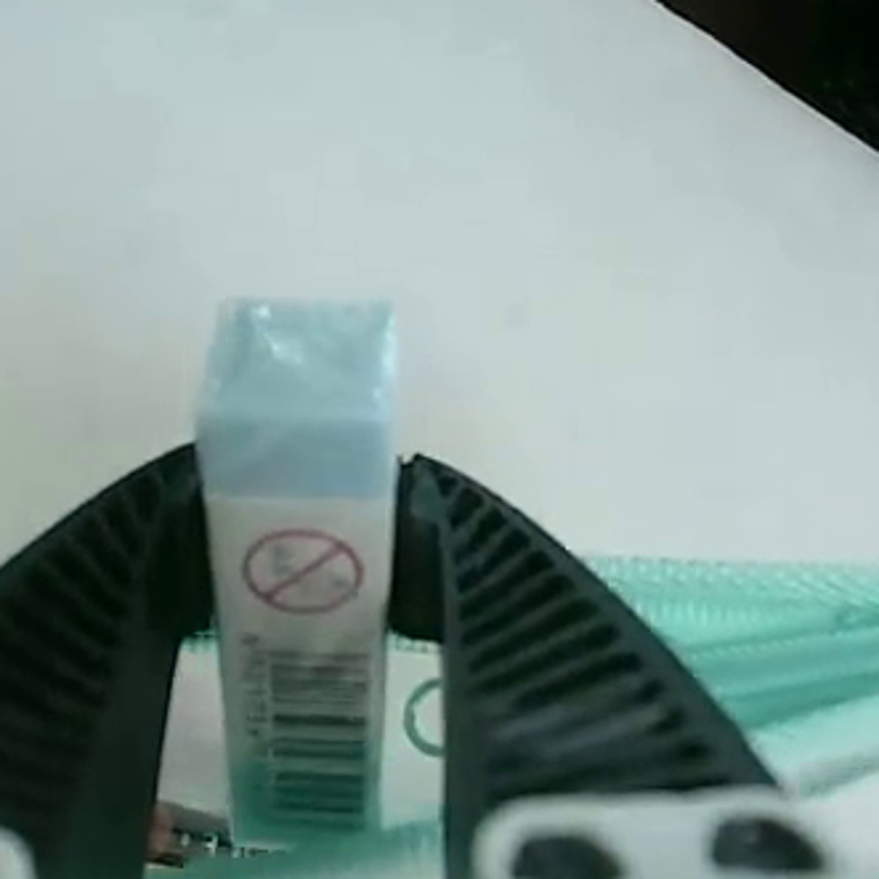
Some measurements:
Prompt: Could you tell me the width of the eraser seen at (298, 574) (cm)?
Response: My estimate is 1.9 centimetres.

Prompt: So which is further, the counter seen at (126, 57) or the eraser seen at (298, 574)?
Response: the counter

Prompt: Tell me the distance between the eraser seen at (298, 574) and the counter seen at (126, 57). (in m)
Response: My estimate is 0.383 metres.

